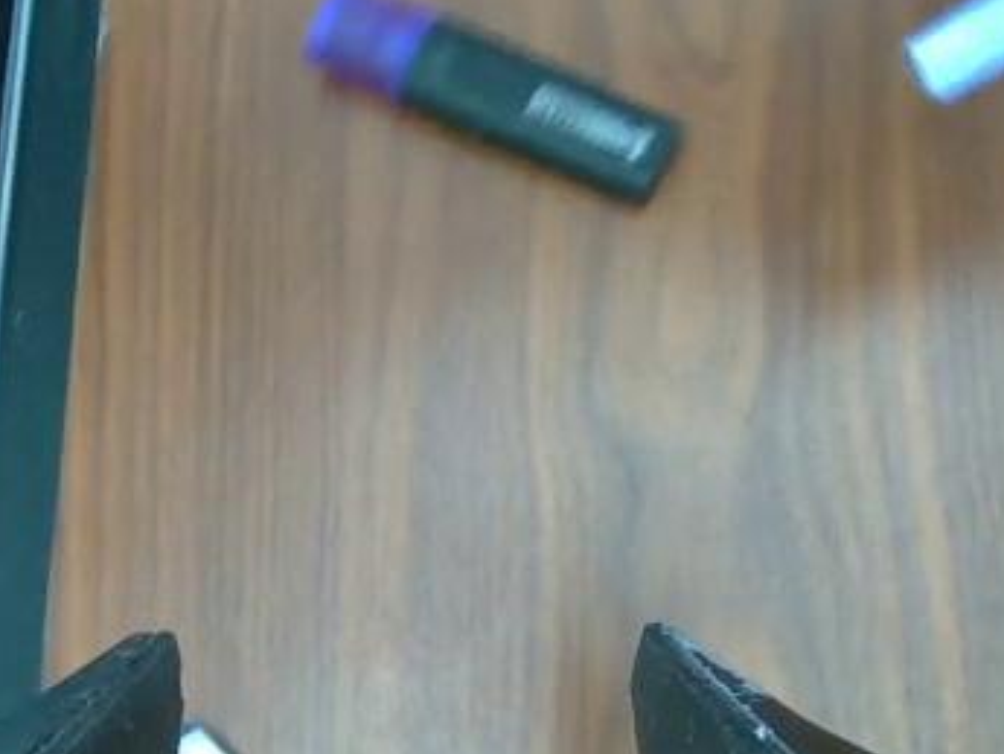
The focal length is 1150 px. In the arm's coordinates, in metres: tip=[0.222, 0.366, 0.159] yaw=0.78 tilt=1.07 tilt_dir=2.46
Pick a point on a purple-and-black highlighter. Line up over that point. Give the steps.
Purple-and-black highlighter: at (373, 36)
Going straight down, the gripper lands at: (518, 693)
Gap right in the picture ~ -0.033 m
Gap up in the picture ~ 0.175 m
Picture right, in the arm's axes = (cos(yaw), sin(yaw)) = (cos(0.78), sin(0.78)) = (0.711, 0.703)
Picture up, in the arm's axes = (-sin(yaw), cos(yaw)) = (-0.703, 0.711)
Move = gap right * picture right + gap up * picture up = -0.033 * (0.711, 0.703) + 0.175 * (-0.703, 0.711) = (-0.146, 0.101) m
Target = tip + move = (0.222, 0.366) + (-0.146, 0.101) = (0.076, 0.467) m
Length of the move = sqrt((-0.146)**2 + 0.101**2) = 0.178 m
Lined up to begin with (within 0.02 m)? 0.178 >= 0.02, so no
